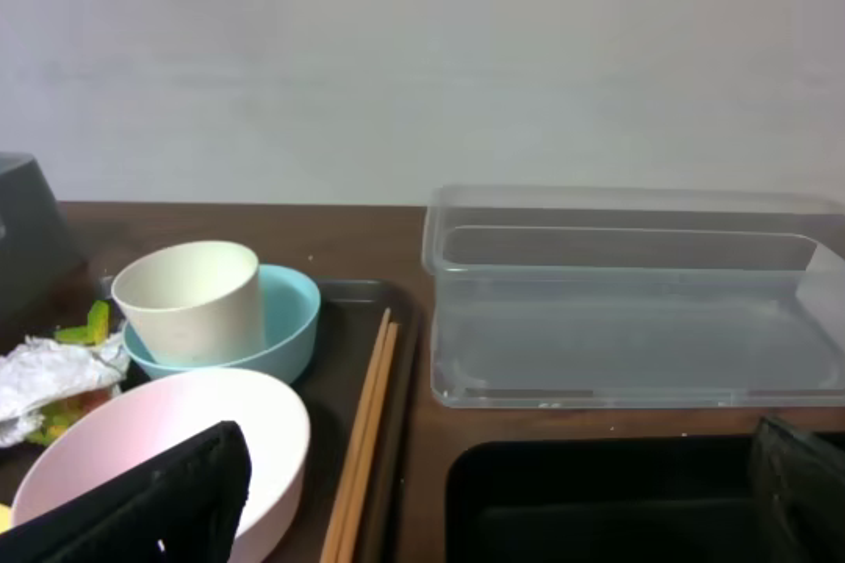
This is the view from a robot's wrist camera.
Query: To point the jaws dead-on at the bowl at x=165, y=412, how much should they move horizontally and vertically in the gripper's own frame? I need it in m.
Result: 0.169 meters left, 0.100 meters down
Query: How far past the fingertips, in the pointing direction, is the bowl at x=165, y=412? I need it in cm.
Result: 13.6 centimeters
